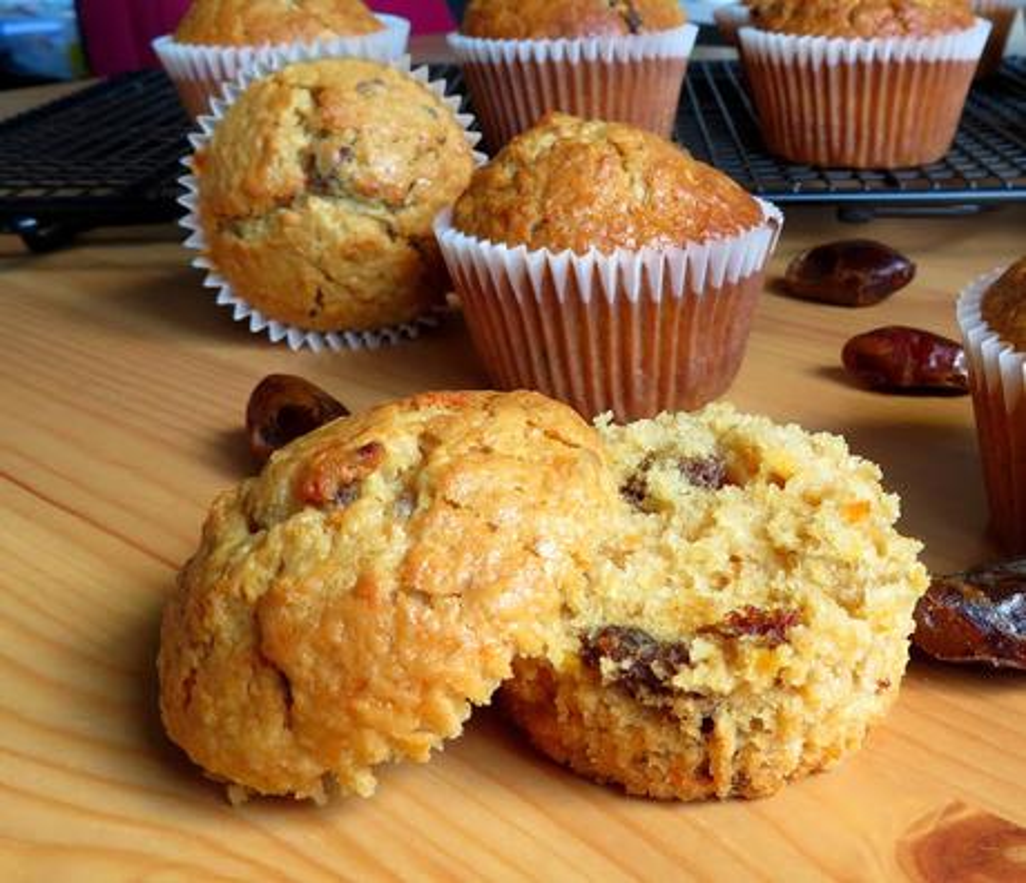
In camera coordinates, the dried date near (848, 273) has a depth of 17.0in.
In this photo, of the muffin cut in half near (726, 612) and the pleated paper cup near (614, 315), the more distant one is the pleated paper cup.
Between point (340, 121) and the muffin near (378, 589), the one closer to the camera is the muffin near (378, 589).
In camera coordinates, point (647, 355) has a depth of 14.8in.
